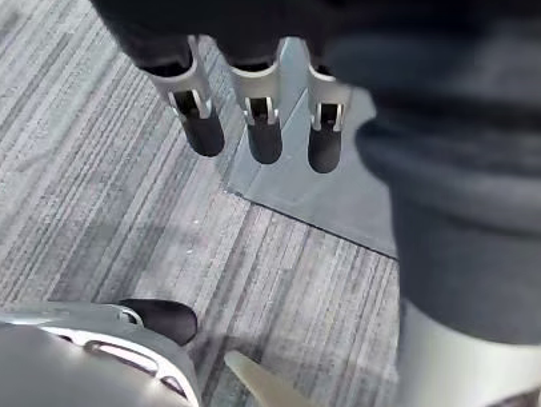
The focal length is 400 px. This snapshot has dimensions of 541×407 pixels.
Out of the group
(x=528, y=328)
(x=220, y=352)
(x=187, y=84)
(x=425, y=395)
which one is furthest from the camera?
(x=220, y=352)

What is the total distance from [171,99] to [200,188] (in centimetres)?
50.6

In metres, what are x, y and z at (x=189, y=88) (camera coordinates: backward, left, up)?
(-0.121, 0.023, 0.033)

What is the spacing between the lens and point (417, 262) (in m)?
0.064

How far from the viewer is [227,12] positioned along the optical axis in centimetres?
5.9

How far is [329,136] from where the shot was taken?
0.157 m

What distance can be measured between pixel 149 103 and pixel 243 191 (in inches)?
7.86

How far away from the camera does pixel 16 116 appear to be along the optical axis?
23.90 inches

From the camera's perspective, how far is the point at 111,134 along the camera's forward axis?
2.061 feet

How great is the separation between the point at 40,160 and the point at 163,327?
288 mm

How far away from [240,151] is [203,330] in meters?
0.257

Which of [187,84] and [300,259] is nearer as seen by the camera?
[187,84]

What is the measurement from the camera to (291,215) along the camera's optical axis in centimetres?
64.2

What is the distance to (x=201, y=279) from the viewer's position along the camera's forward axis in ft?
1.953

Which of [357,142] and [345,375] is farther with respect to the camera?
[345,375]

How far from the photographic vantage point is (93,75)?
2.126 ft

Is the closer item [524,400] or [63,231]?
[524,400]

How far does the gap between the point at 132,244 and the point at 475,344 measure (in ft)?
1.881

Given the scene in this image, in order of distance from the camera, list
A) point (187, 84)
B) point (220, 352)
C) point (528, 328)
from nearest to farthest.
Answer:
1. point (528, 328)
2. point (187, 84)
3. point (220, 352)

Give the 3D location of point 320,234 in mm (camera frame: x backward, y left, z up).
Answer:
(-654, -82, -51)

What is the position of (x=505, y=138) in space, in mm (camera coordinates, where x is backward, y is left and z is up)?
(-46, -28, 8)

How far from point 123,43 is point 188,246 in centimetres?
52.8

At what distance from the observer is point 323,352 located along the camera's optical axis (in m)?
0.602
